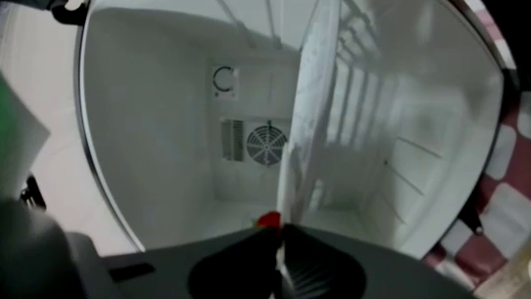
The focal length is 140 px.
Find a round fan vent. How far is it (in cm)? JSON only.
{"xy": [267, 140], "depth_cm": 26.8}
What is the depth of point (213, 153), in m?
0.290
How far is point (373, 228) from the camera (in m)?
0.263
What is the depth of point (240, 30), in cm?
13.1
